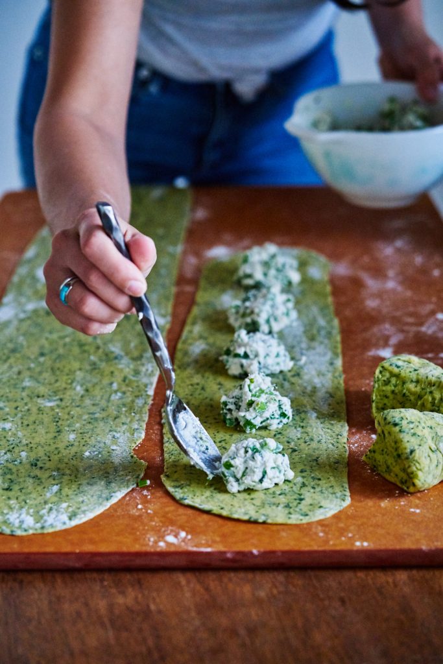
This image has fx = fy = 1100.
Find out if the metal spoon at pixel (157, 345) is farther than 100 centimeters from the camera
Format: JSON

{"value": false}

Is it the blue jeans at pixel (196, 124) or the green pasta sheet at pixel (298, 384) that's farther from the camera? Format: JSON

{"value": "blue jeans"}

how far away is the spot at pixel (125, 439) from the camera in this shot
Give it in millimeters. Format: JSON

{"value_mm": 789}

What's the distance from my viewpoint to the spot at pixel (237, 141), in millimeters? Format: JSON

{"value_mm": 1191}

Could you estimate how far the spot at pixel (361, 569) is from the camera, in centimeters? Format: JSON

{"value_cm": 69.3}

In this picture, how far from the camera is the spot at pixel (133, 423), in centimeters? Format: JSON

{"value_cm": 80.6}

